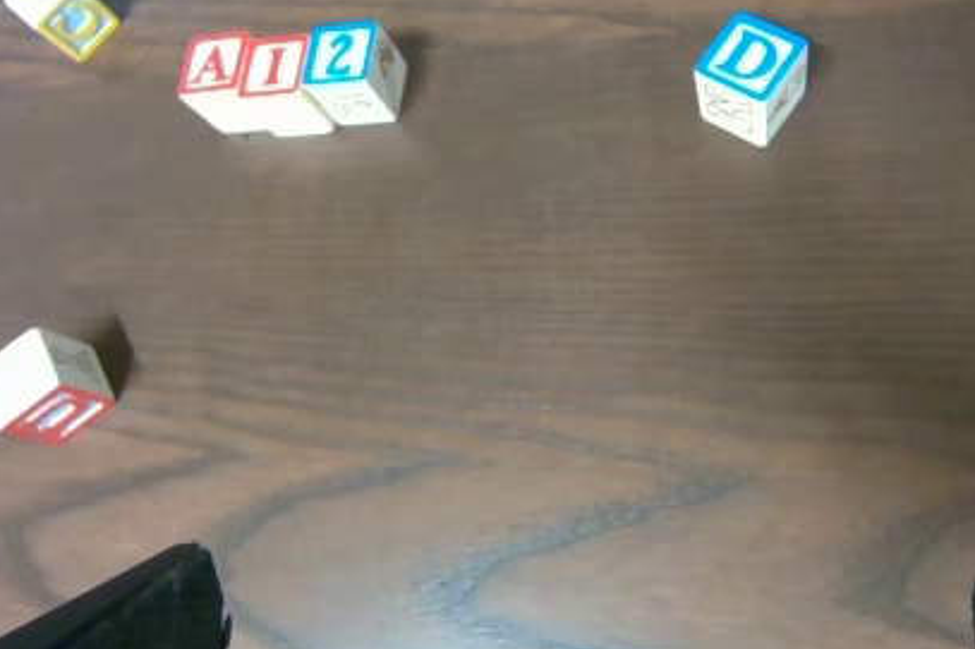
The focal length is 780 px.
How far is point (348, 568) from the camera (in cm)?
27.6
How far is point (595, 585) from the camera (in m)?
0.257
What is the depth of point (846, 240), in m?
0.275
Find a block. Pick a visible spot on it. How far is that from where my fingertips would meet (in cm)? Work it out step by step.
Where the fingertips would meet: at (585, 605), depth ≈ 9.5 cm
Block: at (751, 70), depth ≈ 27.0 cm
Forward = object depth - fingertip depth = 27.0 - 9.5 = 17.5 cm
Right of the fingertips ≈ 5.7 cm
Down from the fingertips ≈ -12.2 cm
Straight-line distance = √(forward² + right² + down²) = √(17.5² + 5.7² + (-12.2)²) = 22.1 cm
